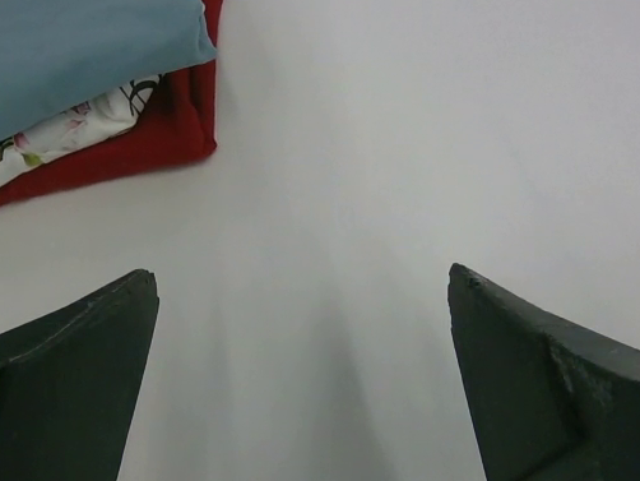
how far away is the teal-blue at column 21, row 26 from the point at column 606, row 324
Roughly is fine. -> The vector from the point at column 606, row 324 to the teal-blue at column 21, row 26 has a length of 13 in.
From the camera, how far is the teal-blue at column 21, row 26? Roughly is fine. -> The depth at the teal-blue at column 21, row 26 is 10 in.
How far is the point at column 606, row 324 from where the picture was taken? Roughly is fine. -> By my estimate, the point at column 606, row 324 is 9 in from the camera.
